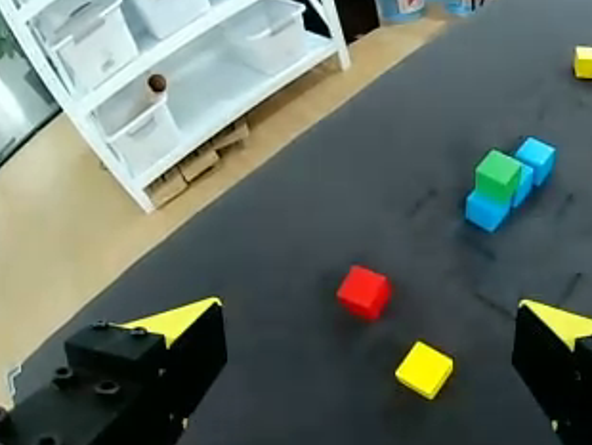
| proximity winner point (35, 90) vs point (233, 382) | point (233, 382) |
| true distance point (233, 382) to point (54, 193) (cm) | 219.8 |
| point (524, 233) camera range (cm) | 31.7 |
| point (453, 123) range from camera (cm) | 42.0 |
| point (390, 46)-point (266, 411) closer to camera | point (266, 411) |
| point (54, 193) camera depth (cm) | 204.2 |
